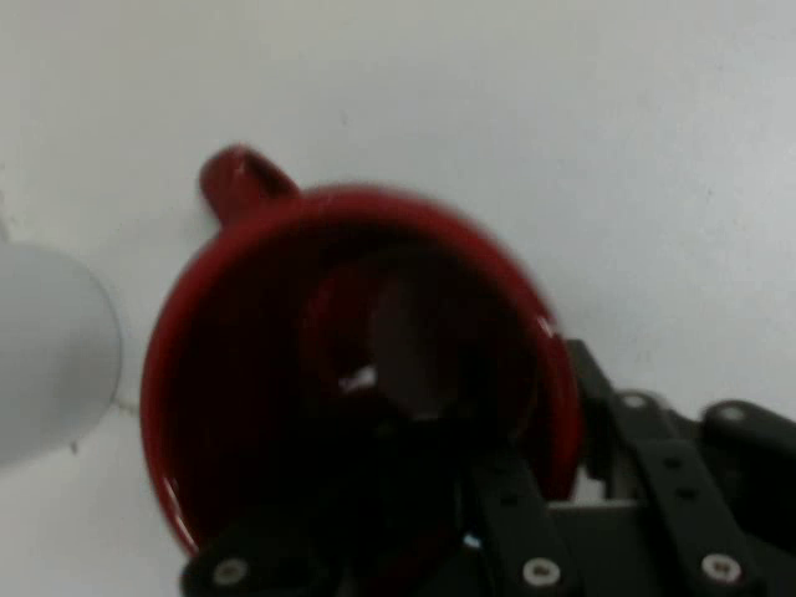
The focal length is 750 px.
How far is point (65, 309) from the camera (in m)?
0.24
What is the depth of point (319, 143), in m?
0.24
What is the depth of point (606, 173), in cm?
22.7
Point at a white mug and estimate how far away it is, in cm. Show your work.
Location: (59, 328)
Edges: (60, 254), (60, 445)
Size in the image = 445 − 254 = 191 px
Real size ≈ 6.4 cm
Depth = focal length × real size ÷ size in the image = 750 × 6.4 ÷ 191 = 25.1 cm
